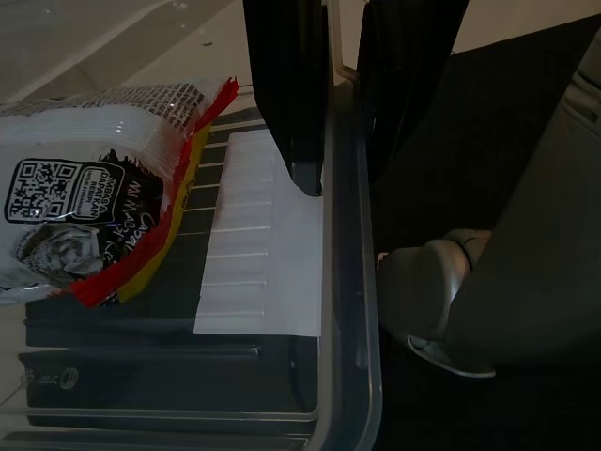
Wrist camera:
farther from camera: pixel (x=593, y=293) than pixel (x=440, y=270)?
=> No
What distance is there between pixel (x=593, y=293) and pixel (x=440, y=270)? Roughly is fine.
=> 11 cm
